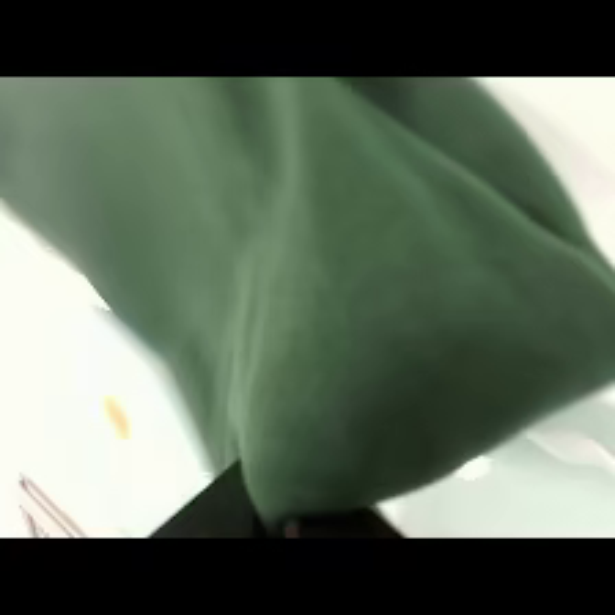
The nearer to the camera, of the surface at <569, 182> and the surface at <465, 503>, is the surface at <569, 182>.
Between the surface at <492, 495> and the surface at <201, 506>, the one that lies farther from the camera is the surface at <492, 495>.
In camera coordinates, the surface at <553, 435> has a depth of 19 cm.
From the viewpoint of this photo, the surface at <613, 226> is 16 cm away.
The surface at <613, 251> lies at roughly 16 cm from the camera.
